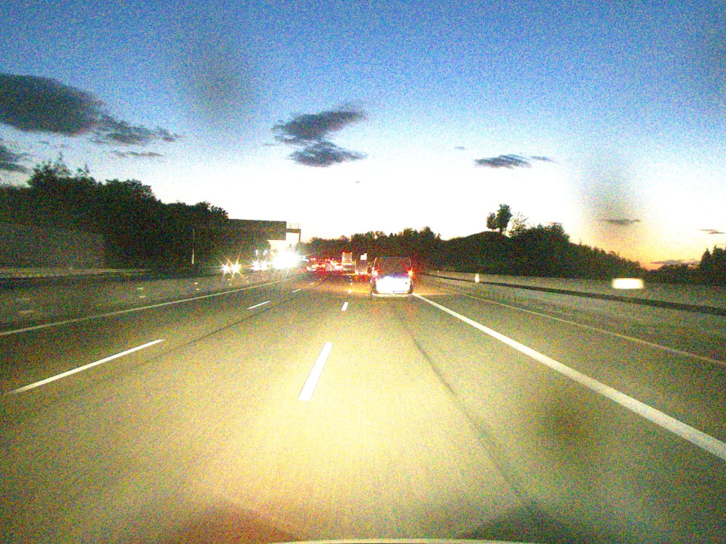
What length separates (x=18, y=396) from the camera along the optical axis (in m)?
8.69

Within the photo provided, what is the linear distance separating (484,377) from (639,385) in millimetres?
2098

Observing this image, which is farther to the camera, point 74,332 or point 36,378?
point 74,332

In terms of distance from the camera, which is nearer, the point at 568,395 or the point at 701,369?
the point at 568,395

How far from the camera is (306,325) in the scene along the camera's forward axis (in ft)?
64.5

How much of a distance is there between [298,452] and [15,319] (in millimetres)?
15344

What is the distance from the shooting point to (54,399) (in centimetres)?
869

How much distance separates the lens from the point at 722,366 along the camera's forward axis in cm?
1171

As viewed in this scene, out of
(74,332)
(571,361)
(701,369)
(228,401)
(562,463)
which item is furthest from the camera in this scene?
(74,332)

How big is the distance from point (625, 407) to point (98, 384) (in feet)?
21.6

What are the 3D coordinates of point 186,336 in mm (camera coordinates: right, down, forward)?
(-3955, 1370, 16515)

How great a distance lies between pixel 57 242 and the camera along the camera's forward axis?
6952 cm

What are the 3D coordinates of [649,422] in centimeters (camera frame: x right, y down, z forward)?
(292, 147, 744)

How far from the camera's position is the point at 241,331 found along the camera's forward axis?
1770cm

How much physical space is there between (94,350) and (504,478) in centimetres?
1008

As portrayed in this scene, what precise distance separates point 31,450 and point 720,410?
7038 mm

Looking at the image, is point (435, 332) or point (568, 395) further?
point (435, 332)

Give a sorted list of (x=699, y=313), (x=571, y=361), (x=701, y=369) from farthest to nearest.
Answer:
(x=699, y=313) > (x=571, y=361) > (x=701, y=369)

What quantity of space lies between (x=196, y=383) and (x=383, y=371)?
2.83 metres

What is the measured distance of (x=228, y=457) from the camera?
6.03 meters

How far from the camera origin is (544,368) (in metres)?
11.5

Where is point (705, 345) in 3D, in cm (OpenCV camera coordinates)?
(671, 138, 1425)

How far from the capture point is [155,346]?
14.3 meters
